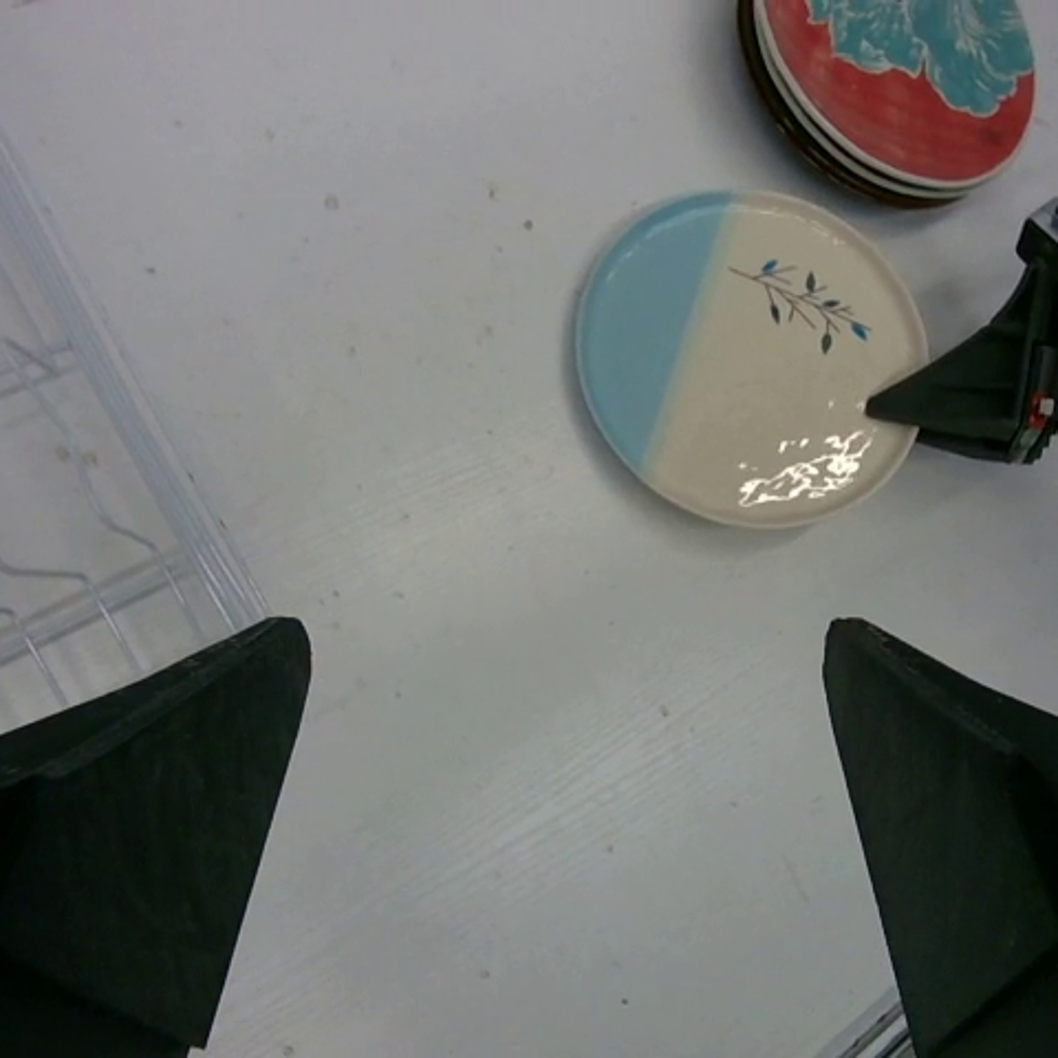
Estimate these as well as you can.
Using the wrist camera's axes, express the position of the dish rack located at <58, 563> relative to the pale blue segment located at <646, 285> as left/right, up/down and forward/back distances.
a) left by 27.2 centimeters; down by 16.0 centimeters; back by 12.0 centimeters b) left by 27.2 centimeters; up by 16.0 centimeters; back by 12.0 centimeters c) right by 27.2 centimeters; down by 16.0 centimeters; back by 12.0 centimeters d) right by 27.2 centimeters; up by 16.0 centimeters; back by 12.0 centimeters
a) left by 27.2 centimeters; down by 16.0 centimeters; back by 12.0 centimeters
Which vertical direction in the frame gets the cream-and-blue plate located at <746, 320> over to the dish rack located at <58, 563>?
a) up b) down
b) down
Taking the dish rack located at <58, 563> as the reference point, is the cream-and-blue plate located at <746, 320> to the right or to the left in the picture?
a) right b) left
a) right
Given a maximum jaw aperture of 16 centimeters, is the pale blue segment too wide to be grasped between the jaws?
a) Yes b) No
b) No
